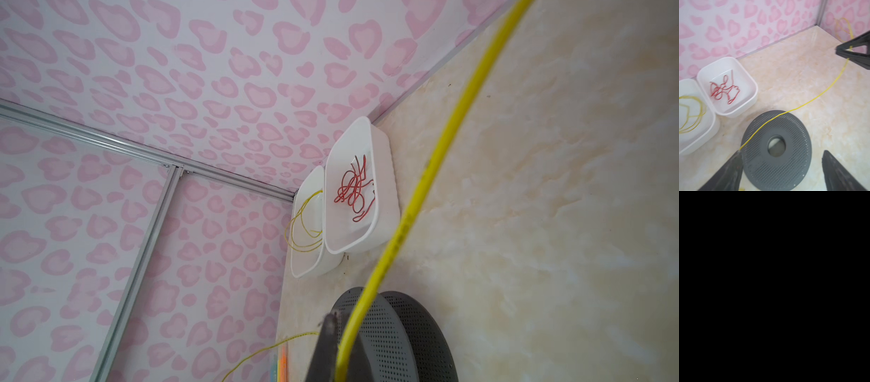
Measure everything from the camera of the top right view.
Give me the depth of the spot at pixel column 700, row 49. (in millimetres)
It's roughly 480 millimetres from the lens.
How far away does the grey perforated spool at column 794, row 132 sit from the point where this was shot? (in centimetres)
It's 31.5 centimetres away.
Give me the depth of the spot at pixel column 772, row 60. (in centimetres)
55.8 centimetres, roughly.
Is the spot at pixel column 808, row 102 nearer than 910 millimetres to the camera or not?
yep
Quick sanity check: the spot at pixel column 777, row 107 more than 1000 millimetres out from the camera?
nope
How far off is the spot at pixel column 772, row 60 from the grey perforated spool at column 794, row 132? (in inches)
Roughly 14.6 inches.
